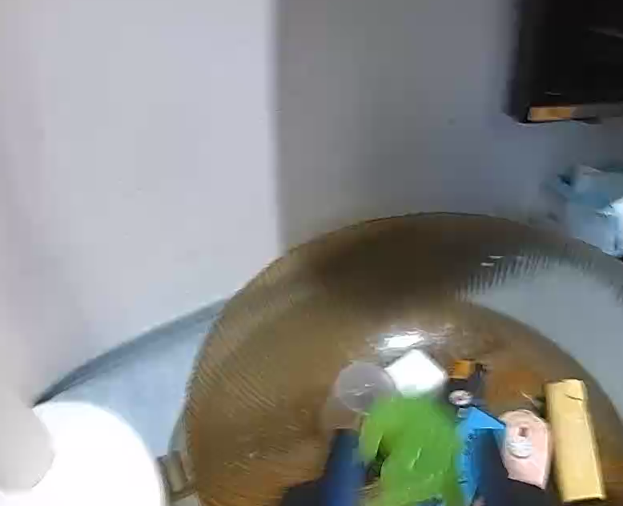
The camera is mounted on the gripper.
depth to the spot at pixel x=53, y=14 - 19.8 cm
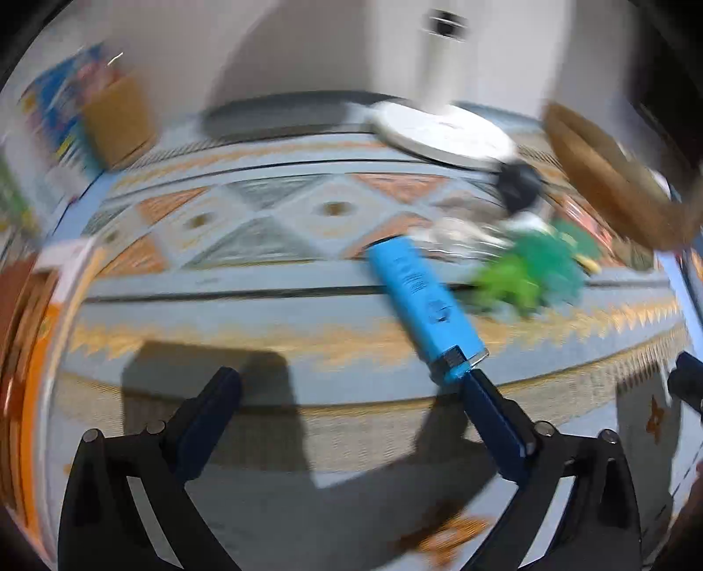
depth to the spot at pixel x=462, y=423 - 10.3 cm
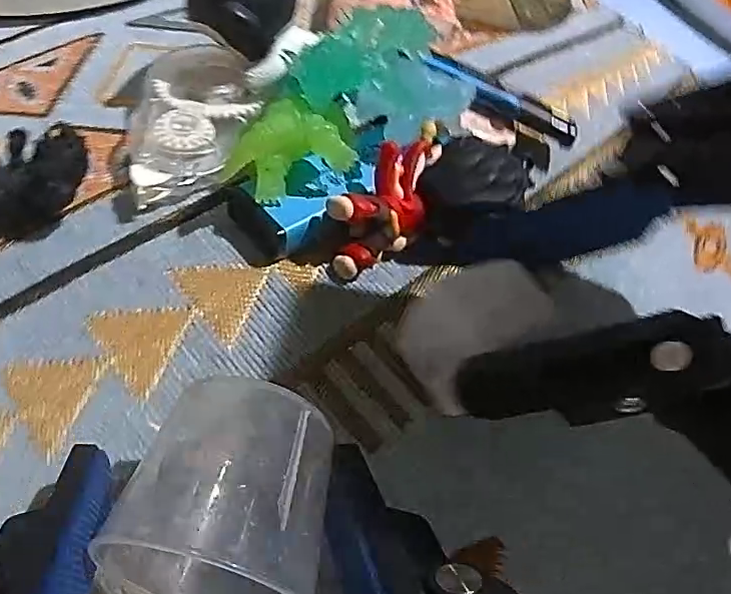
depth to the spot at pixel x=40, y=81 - 19.8 cm
